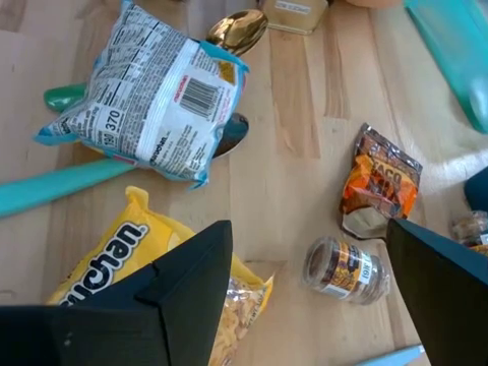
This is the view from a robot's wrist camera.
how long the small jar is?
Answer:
6.6 centimetres.
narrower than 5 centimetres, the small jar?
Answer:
yep
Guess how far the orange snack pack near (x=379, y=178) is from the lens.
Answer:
Its depth is about 30.4 centimetres.
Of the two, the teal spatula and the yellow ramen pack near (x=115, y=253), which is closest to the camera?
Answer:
The yellow ramen pack is nearer the lens.
